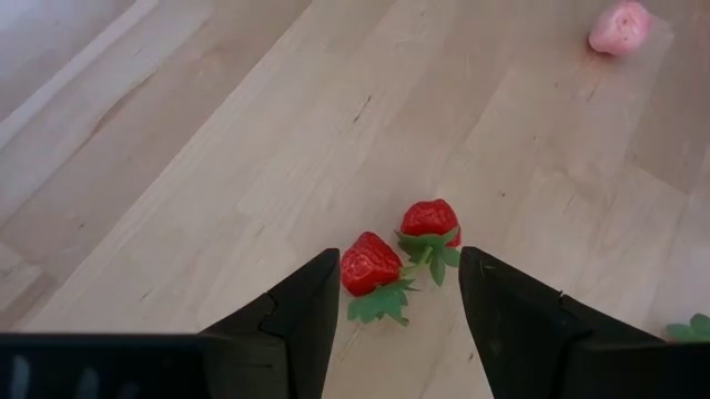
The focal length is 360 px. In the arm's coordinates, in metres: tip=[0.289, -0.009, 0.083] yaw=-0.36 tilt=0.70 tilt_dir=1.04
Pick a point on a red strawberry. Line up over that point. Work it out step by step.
Red strawberry: pixel (371, 264)
Where the gripper would land: (361, 289)
Offset right in the picture: about 0.004 m
Offset up in the picture: about 0.011 m
Picture right, in the arm's axes = (cos(yaw), sin(yaw)) = (cos(-0.36), sin(-0.36)) = (0.936, -0.352)
Picture up, in the arm's axes = (-sin(yaw), cos(yaw)) = (0.352, 0.936)
Move = offset right * picture right + offset up * picture up = 0.004 * (0.936, -0.352) + 0.011 * (0.352, 0.936) = (0.008, 0.009) m
Goal = tip + move = (0.289, -0.009) + (0.008, 0.009) = (0.297, 0.000) m
Distance to move = sqrt(0.008^2 + 0.009^2) = 0.012 m
Lined up already (within 0.02 m)? 0.012 < 0.02, so yes
